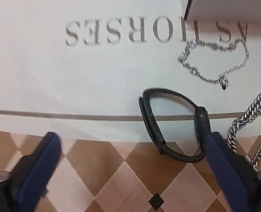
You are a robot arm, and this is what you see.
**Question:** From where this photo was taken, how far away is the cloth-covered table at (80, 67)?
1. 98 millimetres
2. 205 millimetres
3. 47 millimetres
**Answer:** 2

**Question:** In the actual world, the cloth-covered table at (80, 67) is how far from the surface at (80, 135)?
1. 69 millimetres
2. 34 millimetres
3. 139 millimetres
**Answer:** 1

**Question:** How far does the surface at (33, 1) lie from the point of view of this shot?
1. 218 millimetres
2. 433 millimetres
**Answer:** 1

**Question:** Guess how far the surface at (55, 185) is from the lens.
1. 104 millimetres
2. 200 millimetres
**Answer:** 2

